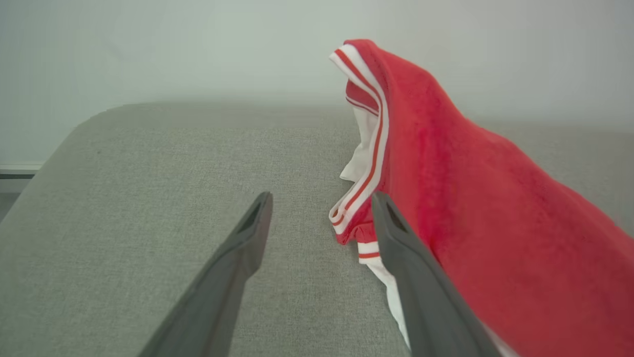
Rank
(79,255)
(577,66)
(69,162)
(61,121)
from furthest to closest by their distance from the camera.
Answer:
(61,121) → (577,66) → (69,162) → (79,255)

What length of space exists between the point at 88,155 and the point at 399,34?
41.8 centimetres

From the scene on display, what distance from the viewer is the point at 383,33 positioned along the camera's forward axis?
1.123 ft

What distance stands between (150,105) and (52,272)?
22.5cm

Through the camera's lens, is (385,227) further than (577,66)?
No

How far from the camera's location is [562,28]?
331 millimetres

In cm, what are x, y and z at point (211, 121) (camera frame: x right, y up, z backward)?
(-12.9, 7.0, -30.8)

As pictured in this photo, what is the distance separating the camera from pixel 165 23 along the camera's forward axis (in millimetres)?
330

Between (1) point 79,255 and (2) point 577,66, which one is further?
(2) point 577,66

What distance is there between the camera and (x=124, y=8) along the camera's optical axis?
0.315 metres

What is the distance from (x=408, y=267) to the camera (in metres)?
0.070

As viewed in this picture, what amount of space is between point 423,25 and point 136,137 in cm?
39.2

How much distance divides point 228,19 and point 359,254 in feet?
1.103

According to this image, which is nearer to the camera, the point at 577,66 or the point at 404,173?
the point at 404,173

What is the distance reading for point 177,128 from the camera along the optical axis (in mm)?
298

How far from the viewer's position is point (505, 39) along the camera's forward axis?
347 millimetres

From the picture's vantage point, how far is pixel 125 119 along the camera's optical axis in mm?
318

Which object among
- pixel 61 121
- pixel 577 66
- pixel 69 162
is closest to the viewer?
pixel 69 162

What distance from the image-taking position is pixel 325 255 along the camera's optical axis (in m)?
0.206

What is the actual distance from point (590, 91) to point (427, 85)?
1.692 feet

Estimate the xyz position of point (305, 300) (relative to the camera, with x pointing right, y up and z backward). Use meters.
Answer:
(-0.008, -0.090, -0.187)

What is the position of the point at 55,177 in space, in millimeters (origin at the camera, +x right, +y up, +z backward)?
(-287, 1, -266)

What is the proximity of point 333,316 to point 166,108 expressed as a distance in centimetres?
32.2
